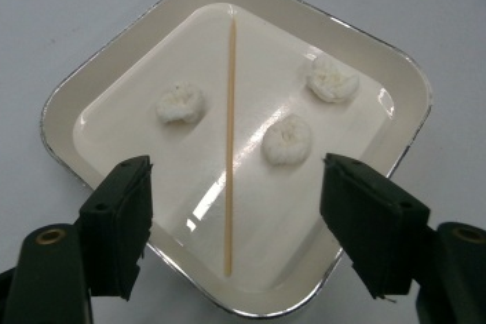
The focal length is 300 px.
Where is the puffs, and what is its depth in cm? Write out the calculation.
Pixel: (285, 139)
Edge pixels: (263, 139), (311, 139)
Size in the image = 311 - 263 = 48 px
True size ≈ 2.3 cm
Depth = focal length × true size / size in the image = 300 × 2.3 / 48 = 14.4 cm
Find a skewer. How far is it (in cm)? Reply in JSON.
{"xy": [230, 144], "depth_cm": 15.2}
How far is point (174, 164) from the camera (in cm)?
14.9
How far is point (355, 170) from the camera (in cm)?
8.3
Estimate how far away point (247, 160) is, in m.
0.15
